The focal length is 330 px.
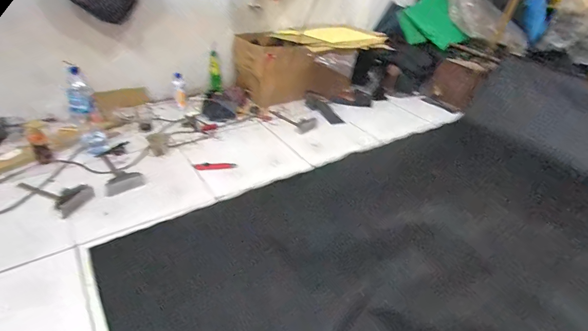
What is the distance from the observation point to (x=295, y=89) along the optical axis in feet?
5.706

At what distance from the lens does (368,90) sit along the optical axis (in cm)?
191.3

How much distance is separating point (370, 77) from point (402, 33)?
18.79 inches

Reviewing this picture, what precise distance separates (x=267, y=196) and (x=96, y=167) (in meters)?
0.627

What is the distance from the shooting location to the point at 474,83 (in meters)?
2.034

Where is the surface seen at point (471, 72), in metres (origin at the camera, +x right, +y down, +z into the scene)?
(1.085, -0.571, 2.030)

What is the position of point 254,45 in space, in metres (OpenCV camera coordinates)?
(-0.181, -0.552, 1.525)

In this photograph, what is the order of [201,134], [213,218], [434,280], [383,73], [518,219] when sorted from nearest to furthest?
[434,280], [213,218], [518,219], [201,134], [383,73]

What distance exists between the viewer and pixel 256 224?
42.82 inches

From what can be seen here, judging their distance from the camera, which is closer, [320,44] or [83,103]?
[83,103]

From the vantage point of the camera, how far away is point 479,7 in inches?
79.18

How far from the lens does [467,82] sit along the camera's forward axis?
2049mm

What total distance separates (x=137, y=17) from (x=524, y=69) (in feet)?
6.618

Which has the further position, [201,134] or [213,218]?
[201,134]

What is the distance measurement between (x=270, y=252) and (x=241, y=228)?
0.124 meters

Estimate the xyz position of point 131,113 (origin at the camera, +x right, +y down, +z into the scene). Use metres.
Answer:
(-0.679, -0.218, 1.387)

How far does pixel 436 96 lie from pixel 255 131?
119.7 centimetres

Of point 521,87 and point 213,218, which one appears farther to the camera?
point 521,87

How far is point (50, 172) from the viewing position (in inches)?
44.30

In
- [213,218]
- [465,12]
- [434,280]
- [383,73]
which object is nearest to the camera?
[434,280]

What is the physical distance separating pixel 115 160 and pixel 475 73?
2009 mm

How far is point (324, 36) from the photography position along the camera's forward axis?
5.047ft

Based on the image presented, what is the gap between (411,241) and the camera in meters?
0.968
